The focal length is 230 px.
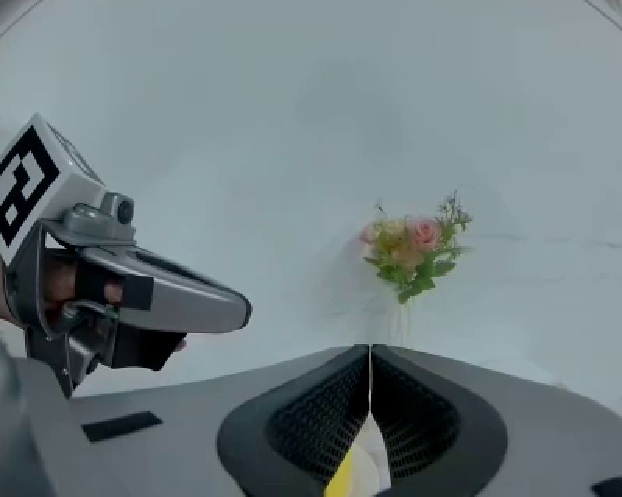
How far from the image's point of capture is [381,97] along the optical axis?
1.406ft

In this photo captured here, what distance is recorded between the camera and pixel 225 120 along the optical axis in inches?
21.21

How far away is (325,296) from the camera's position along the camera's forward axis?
473mm

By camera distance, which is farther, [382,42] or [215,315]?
[382,42]

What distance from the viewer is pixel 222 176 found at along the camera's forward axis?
53.7 cm

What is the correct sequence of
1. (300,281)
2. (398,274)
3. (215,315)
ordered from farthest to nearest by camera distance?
(300,281) → (398,274) → (215,315)

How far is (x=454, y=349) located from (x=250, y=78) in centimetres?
83.1

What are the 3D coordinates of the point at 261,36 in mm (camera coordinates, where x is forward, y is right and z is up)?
(517, -175, 566)

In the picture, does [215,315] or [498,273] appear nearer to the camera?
[215,315]

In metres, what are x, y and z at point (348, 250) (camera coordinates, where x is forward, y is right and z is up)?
(0.458, 0.072, -0.004)

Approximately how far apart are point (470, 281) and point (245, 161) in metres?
0.571

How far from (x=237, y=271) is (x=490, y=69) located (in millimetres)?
775

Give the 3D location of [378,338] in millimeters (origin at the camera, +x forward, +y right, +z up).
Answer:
(466, 133, -193)

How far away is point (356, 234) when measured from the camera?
1.486ft

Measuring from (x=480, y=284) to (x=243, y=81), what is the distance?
76.1cm

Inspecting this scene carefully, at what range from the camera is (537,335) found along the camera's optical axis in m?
0.410

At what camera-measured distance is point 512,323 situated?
0.421m

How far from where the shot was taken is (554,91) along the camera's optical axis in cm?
33.3

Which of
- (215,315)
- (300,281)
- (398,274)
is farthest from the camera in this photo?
(300,281)

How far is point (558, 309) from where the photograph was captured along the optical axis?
0.393 meters

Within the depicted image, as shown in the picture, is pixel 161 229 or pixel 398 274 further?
pixel 161 229

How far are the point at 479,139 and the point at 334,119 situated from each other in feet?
1.088

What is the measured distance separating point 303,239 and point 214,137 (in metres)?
0.341
